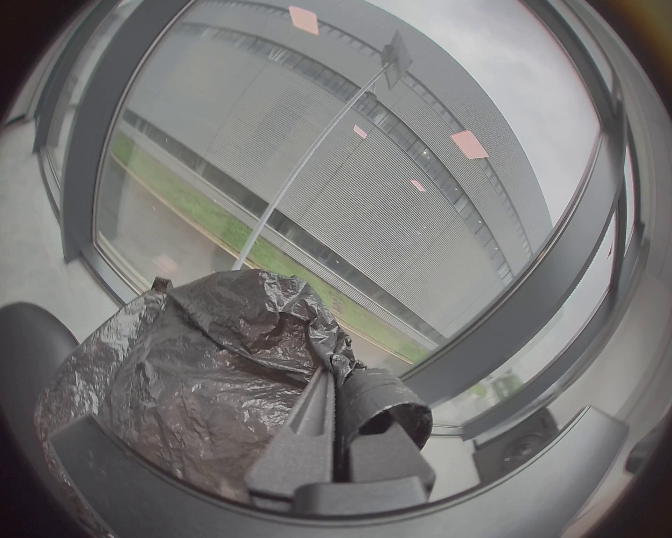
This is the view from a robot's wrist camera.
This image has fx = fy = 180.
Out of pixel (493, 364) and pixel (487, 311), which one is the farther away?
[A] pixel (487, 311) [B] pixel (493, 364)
A
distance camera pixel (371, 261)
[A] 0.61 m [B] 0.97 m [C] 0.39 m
A
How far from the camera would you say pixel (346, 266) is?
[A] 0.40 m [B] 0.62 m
B
